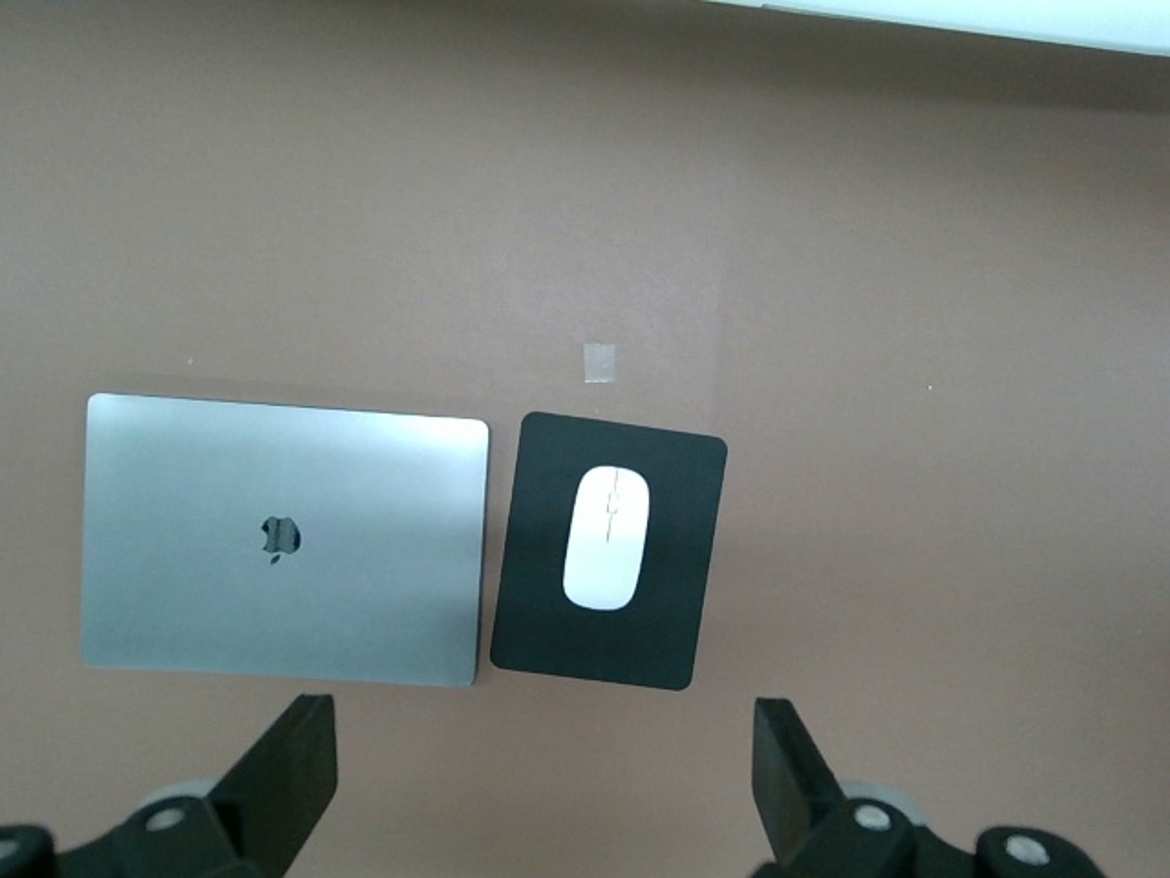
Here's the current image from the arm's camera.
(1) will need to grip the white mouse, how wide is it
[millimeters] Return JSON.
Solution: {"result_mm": 57}
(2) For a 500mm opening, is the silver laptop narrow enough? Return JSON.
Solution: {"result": true}
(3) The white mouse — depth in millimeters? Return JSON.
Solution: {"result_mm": 561}
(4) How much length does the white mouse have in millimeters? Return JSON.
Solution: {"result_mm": 114}
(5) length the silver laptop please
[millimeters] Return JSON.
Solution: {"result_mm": 302}
